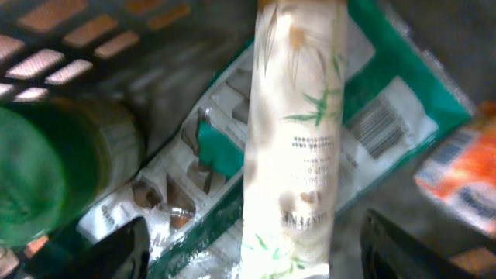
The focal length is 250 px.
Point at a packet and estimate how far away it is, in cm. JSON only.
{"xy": [455, 177], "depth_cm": 16.1}
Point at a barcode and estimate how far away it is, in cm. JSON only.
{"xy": [377, 127], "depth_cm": 17.6}
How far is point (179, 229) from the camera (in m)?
0.181
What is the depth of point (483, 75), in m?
0.168
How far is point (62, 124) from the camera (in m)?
0.118
